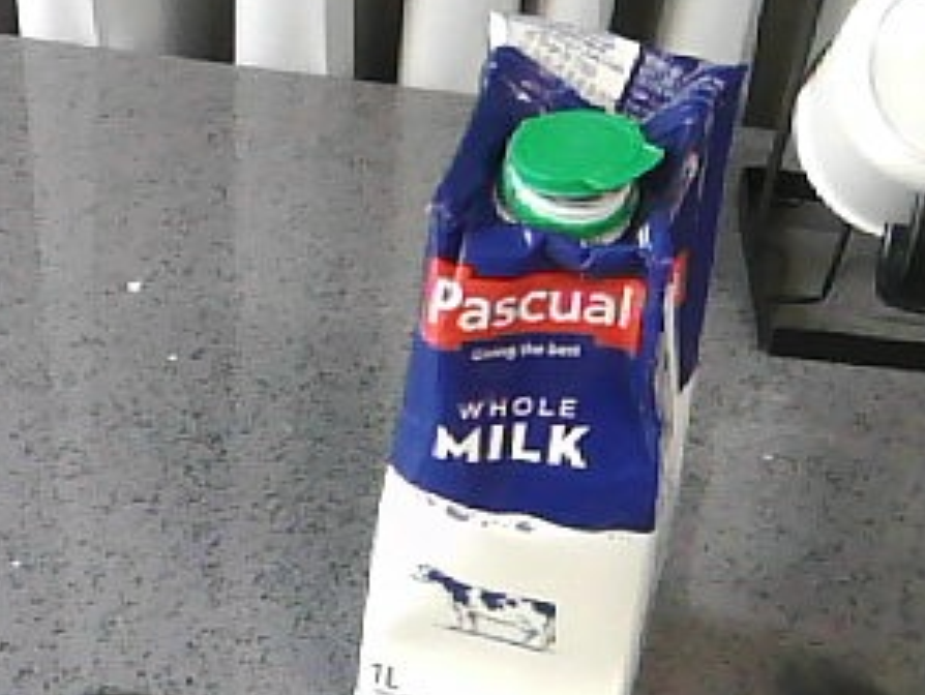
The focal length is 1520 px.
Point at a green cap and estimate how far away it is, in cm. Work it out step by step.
Location: (572, 153)
Endpoints: (507, 153), (662, 153)
Size in pixels = 662 - 507 = 155 px
Actual size ≈ 3.4 cm
Depth = focal length × actual size / size in pixels = 1520 × 3.4 / 155 = 33.3 cm
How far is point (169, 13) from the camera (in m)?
0.776
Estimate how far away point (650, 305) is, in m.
0.340
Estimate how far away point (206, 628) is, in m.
0.471
